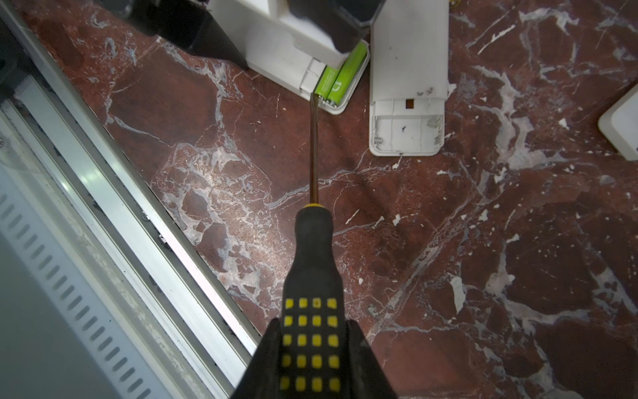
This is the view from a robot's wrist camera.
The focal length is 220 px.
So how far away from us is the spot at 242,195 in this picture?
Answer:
192 mm.
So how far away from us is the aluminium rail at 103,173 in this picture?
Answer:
200 mm.
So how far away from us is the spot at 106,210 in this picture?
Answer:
201 mm.
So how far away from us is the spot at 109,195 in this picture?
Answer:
201 mm.
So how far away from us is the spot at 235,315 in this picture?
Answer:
196 mm.
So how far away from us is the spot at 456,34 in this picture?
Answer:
176 mm.
